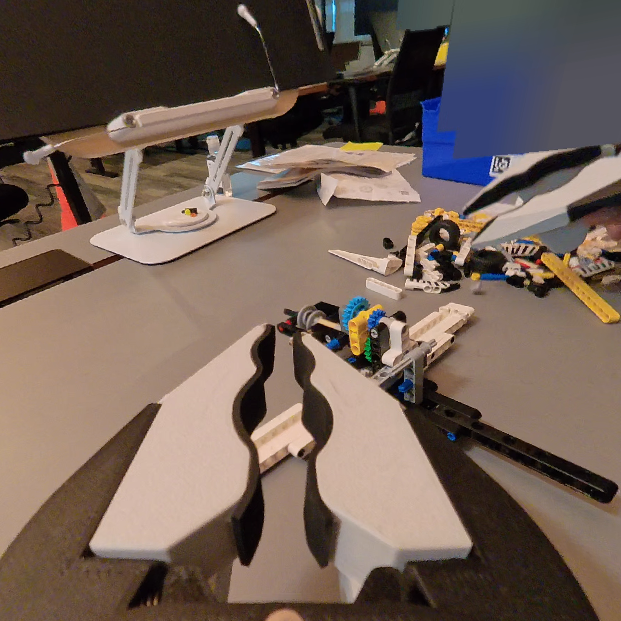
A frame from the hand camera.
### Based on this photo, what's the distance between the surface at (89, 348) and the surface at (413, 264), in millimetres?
302

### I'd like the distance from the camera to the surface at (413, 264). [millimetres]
387

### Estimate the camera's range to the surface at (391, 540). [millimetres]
60

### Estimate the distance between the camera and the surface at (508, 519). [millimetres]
66

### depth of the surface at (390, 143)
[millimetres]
2540

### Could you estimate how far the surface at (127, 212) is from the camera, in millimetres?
503

